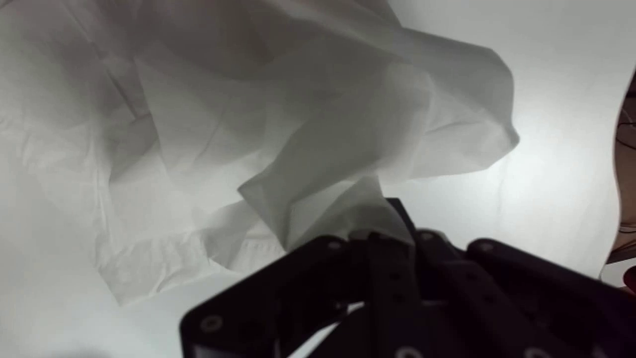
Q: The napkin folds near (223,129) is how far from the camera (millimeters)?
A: ~207 millimeters.
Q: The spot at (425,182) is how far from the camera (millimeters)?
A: ~240 millimeters.
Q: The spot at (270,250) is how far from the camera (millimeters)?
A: ~266 millimeters.
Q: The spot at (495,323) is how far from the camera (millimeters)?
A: ~78 millimeters.
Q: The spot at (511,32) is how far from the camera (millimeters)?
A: ~205 millimeters.
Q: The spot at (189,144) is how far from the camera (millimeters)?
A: ~220 millimeters.
